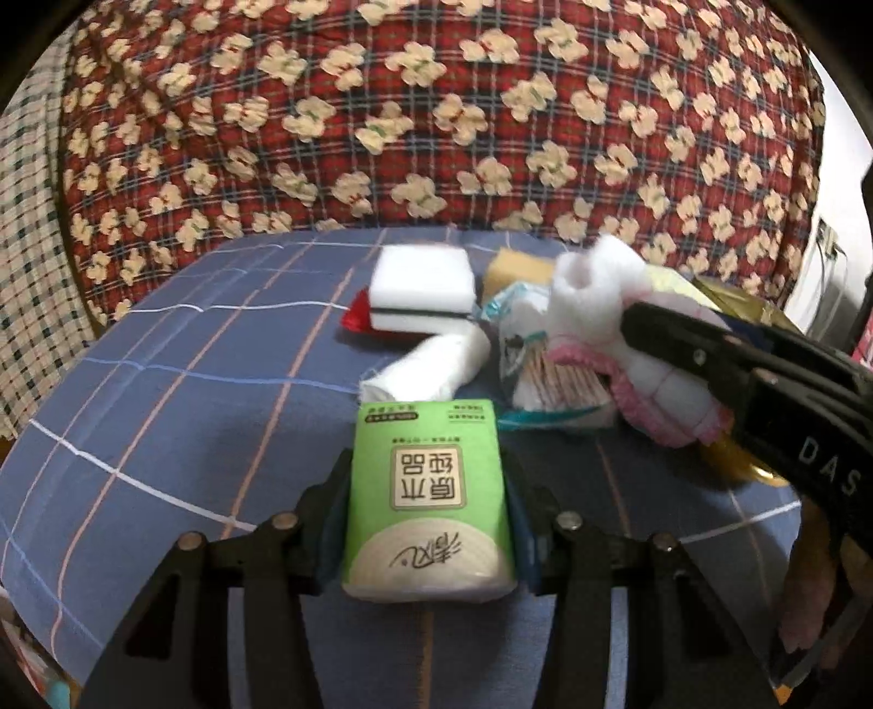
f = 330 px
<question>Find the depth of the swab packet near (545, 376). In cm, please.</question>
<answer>About 16.2 centimetres</answer>
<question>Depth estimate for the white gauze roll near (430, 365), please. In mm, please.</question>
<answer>About 162 millimetres</answer>
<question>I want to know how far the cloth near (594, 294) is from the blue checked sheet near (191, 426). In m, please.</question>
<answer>About 0.207 metres</answer>
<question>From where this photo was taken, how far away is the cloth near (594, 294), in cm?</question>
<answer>About 10.3 centimetres</answer>
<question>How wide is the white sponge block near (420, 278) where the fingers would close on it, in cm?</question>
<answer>About 5.6 centimetres</answer>
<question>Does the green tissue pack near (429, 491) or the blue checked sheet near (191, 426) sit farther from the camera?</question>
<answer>The blue checked sheet</answer>
